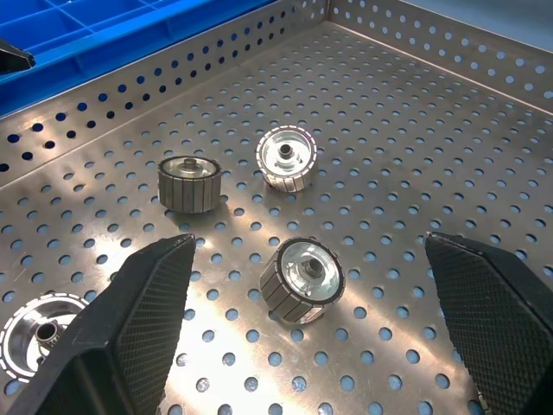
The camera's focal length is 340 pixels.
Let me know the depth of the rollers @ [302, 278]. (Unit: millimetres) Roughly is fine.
approximately 172 mm
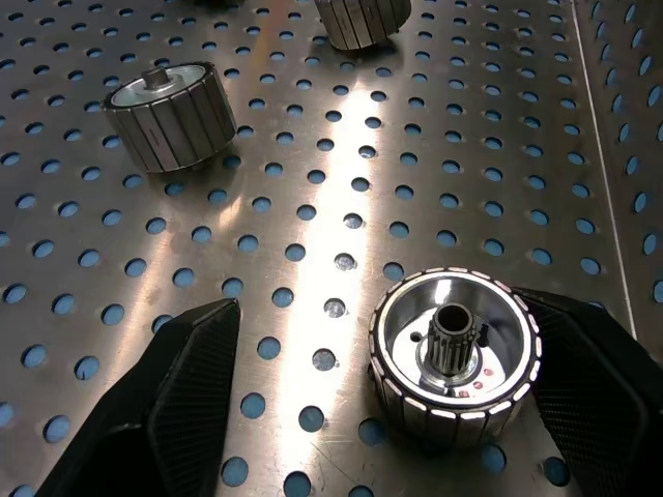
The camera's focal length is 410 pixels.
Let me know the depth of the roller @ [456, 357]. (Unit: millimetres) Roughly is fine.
approximately 88 mm
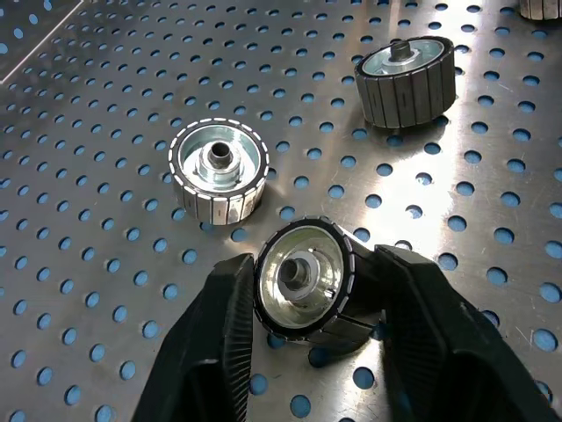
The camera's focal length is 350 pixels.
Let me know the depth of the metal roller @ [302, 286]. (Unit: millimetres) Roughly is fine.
approximately 100 mm
